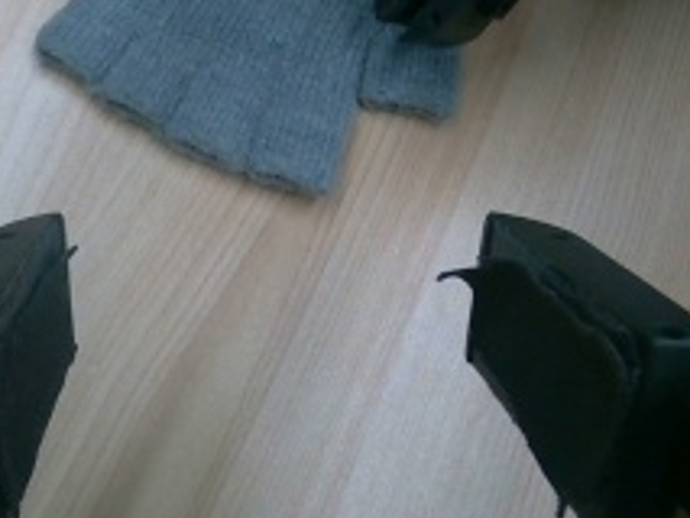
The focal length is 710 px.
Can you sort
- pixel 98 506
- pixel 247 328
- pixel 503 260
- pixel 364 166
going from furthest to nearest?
pixel 364 166 → pixel 247 328 → pixel 98 506 → pixel 503 260

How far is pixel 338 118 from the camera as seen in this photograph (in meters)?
0.204

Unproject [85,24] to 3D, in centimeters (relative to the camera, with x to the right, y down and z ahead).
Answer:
(-7.3, -6.7, 19.2)

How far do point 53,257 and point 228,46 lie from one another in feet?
0.409

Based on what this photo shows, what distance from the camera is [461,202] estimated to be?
0.213 m

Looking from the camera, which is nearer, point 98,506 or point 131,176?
point 98,506

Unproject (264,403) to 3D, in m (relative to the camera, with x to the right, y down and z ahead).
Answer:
(-0.021, 0.037, 0.177)

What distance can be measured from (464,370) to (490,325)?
9.1 cm

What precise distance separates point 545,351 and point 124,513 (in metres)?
0.112

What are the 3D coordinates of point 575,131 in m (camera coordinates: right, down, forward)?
(0.069, -0.039, 0.232)

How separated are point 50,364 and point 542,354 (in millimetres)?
64

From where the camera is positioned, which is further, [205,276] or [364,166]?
[364,166]

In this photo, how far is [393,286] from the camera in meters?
0.198

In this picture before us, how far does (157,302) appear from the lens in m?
0.178

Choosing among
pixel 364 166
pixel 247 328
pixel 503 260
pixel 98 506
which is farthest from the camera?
pixel 364 166

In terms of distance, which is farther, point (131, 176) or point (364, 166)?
point (364, 166)

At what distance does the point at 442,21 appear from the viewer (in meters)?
0.194

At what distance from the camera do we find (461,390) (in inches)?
7.63

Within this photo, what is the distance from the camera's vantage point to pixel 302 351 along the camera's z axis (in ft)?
0.606

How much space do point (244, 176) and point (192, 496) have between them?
0.285ft

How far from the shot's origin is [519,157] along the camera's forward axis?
224 mm

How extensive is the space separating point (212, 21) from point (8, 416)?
155mm

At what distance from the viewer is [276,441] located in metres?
0.175
